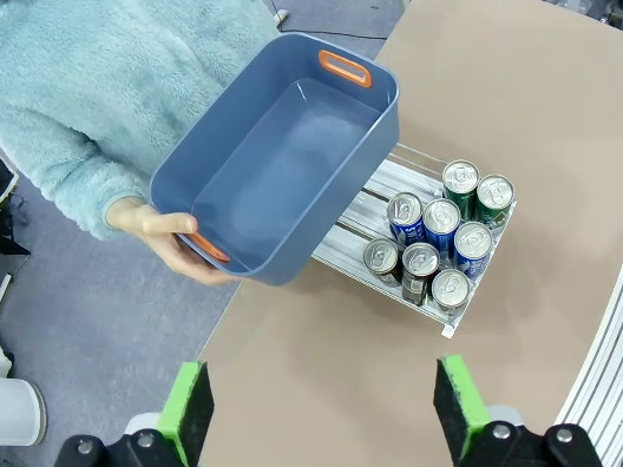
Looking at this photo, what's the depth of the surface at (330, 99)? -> 573 mm.
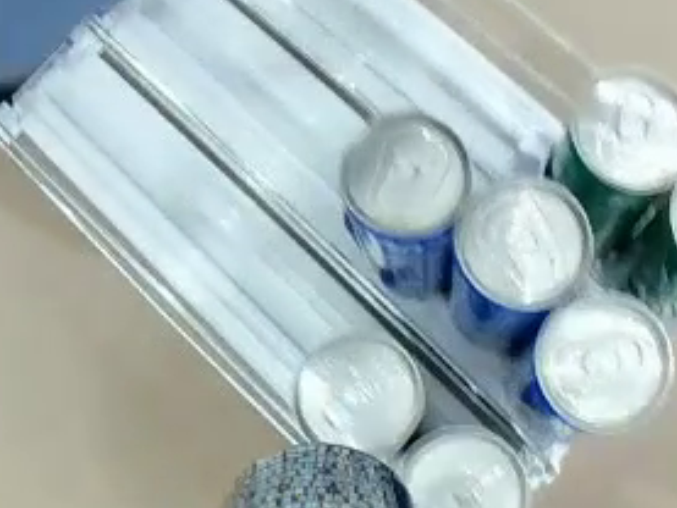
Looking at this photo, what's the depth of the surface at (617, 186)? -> 332 mm.
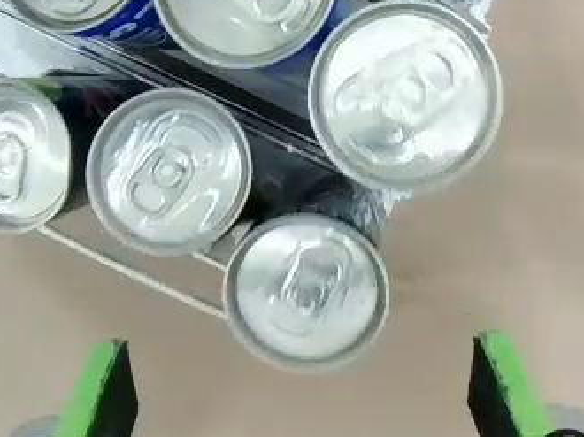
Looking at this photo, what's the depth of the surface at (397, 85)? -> 164 mm.
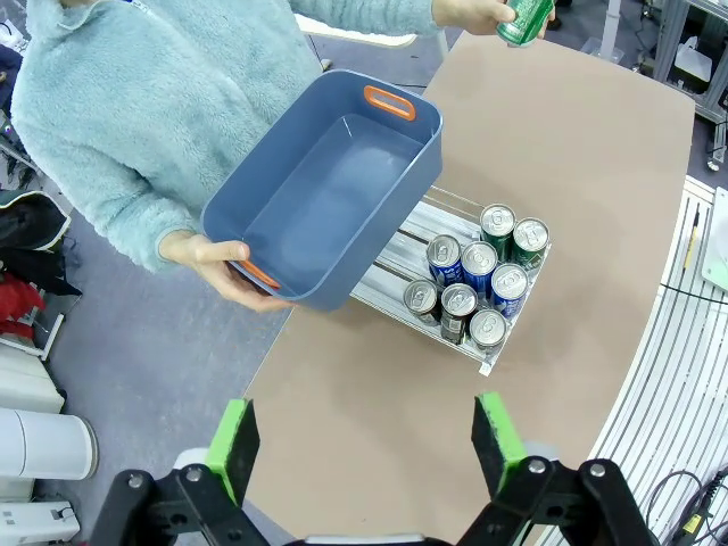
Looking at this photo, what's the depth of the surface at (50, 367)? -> 2163 mm.
